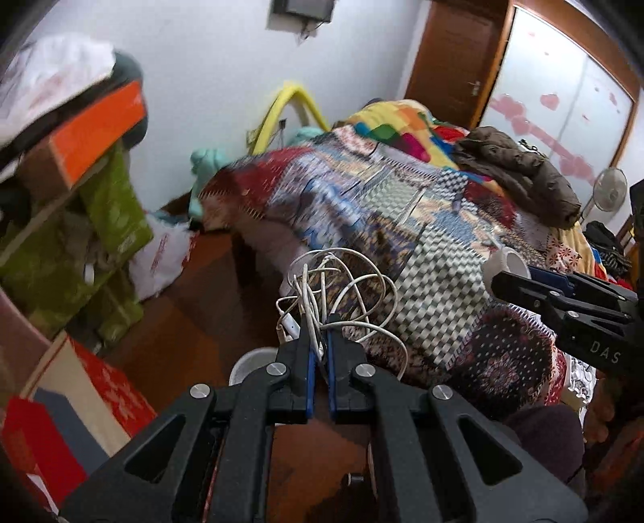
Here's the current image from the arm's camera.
Do you think pixel 457,84 or pixel 306,135 is closer to the camera?
Answer: pixel 306,135
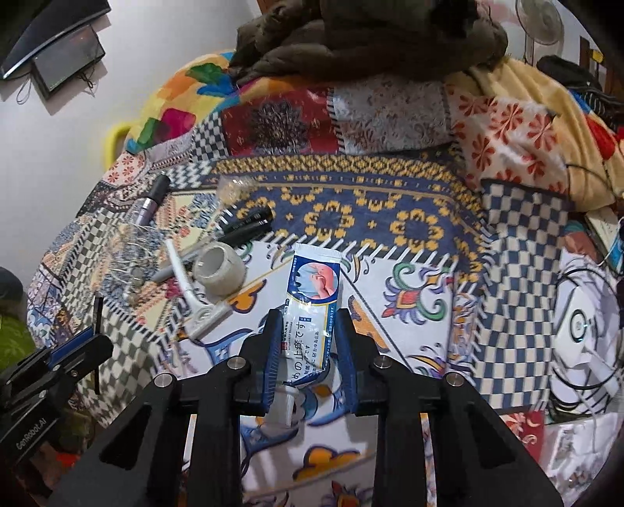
Do you think pixel 344,317 or pixel 287,57 is closer to the camera?
Answer: pixel 344,317
